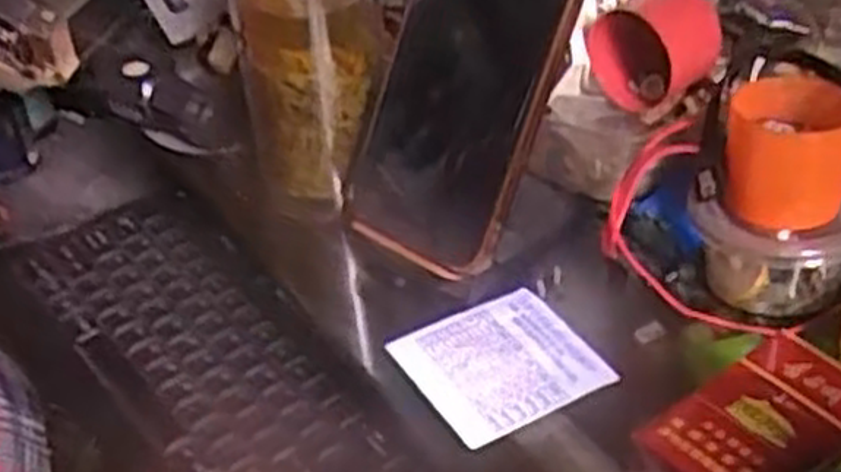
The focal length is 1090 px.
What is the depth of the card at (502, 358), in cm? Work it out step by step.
Edges: (386, 345), (619, 377)
Real size ≈ 9.7 cm
Size in pixels = √((619 − 386)² + (377 − 345)²) = 235 px
Distance = focal length × real size / size in pixels = 1090 × 9.7 / 235 = 45.0 cm
